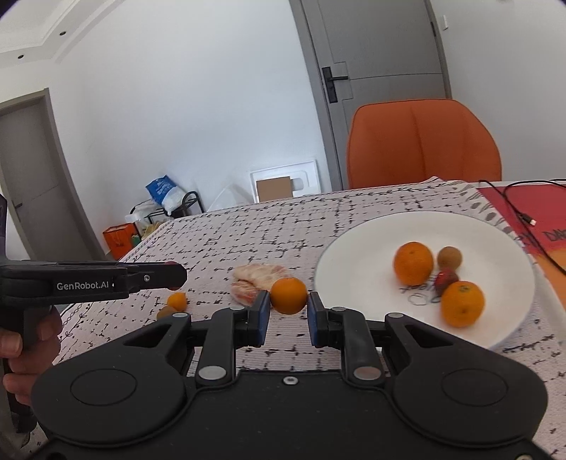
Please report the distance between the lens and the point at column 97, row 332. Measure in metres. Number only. 0.27
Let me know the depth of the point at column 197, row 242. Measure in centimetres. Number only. 45
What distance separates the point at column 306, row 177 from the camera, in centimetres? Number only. 172
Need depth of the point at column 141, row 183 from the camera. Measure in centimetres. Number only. 202
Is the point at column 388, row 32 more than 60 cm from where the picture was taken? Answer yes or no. yes
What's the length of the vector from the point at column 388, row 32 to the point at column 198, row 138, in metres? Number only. 1.48
